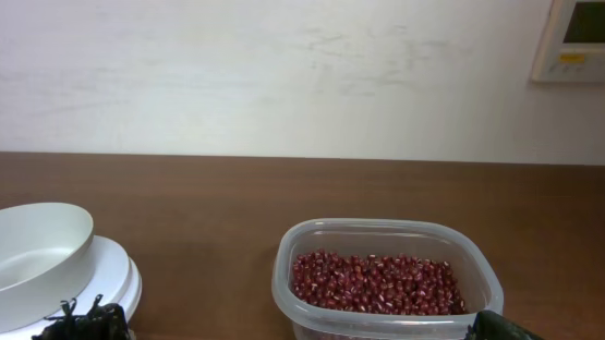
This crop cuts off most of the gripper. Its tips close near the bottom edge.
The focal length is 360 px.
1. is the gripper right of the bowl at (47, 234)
yep
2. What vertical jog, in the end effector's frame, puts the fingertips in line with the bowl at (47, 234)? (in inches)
It's 3.7in down.
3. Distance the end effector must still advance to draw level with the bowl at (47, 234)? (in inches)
That'd be 8.0in.
